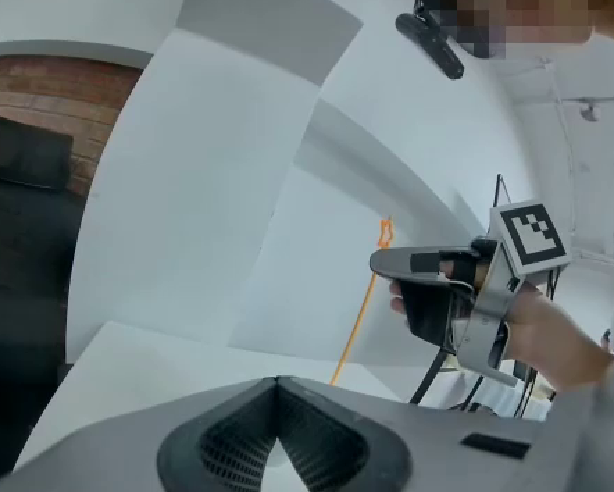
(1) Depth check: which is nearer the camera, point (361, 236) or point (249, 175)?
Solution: point (249, 175)
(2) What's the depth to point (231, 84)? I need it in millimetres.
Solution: 407
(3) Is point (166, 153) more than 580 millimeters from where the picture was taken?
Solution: No
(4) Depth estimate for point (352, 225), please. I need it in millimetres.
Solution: 801
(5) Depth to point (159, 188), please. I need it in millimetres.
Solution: 366
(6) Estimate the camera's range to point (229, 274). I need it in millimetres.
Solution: 448
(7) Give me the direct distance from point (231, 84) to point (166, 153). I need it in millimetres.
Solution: 218
